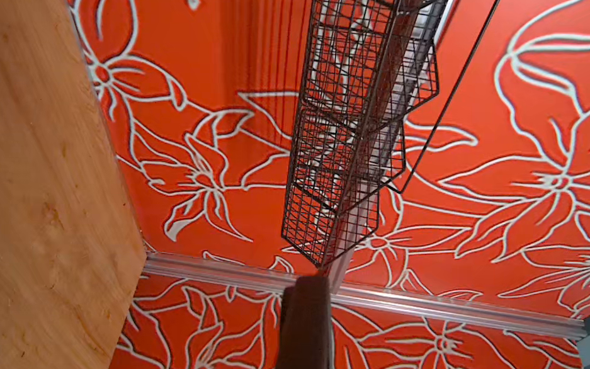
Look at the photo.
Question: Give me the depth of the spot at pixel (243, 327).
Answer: 87.1 centimetres

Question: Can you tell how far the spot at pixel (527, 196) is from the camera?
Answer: 64.8 centimetres

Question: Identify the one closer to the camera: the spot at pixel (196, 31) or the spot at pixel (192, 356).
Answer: The spot at pixel (196, 31)

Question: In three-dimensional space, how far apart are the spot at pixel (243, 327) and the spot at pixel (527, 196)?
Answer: 56.7 centimetres

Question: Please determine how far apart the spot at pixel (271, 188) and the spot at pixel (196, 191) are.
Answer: 13.5 centimetres

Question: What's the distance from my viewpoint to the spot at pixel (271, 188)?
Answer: 70.8 centimetres

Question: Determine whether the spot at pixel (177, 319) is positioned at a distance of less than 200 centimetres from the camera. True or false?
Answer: True

